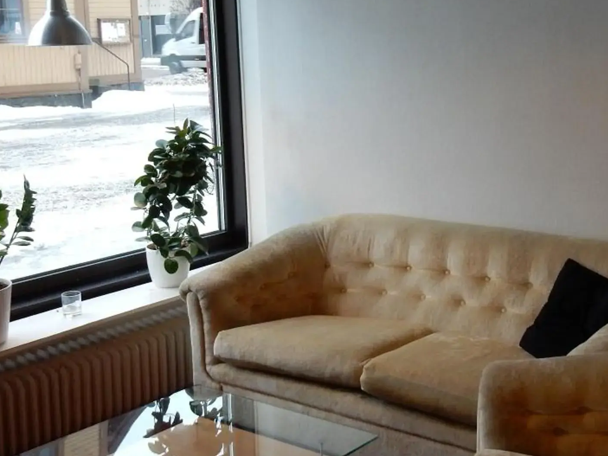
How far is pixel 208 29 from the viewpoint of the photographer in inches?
193

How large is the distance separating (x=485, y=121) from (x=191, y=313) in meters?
1.46

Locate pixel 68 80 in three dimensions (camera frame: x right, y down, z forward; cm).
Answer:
(-104, -66, 438)

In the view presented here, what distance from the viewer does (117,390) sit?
13.8 ft

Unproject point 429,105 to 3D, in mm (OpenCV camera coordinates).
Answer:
(558, -549, 4168)

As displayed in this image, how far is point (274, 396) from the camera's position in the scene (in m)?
3.67

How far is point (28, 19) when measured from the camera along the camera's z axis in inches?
164

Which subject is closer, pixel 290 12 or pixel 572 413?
pixel 572 413

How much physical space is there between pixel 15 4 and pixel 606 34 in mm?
2434

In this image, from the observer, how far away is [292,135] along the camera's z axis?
4749mm

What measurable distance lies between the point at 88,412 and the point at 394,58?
6.60ft

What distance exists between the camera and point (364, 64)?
4376 millimetres

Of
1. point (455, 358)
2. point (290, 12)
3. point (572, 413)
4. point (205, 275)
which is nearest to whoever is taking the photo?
point (572, 413)

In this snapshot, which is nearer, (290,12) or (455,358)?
(455,358)

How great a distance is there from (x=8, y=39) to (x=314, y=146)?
1.44 m

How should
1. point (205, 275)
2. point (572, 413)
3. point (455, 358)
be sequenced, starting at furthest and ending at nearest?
point (205, 275) → point (455, 358) → point (572, 413)

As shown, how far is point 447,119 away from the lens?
13.5 ft

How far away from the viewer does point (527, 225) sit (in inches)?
155

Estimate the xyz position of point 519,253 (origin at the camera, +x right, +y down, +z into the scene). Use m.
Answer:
(0.86, 0.10, 3.69)

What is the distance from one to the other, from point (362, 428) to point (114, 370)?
49.2 inches

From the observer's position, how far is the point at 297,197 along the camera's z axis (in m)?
4.79

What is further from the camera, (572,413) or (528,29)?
(528,29)

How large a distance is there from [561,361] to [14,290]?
8.10ft
